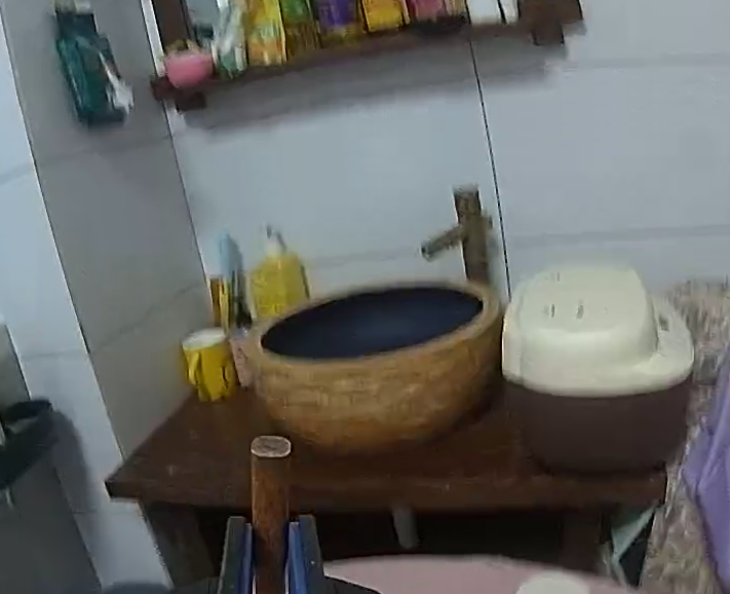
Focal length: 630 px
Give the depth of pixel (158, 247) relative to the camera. 1104 millimetres
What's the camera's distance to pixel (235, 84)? 1071 millimetres
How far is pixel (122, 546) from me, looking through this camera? 1002 millimetres
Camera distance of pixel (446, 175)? 1095 millimetres
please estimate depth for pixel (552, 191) 1063 millimetres
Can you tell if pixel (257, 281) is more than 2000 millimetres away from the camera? no
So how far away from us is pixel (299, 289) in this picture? 1179 millimetres
